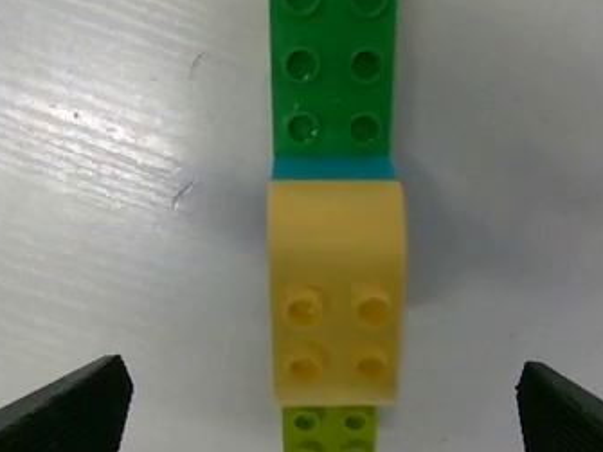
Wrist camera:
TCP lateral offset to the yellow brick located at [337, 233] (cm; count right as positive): +0.3
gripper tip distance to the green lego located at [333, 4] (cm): 8.8
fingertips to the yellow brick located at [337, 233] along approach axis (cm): 3.1
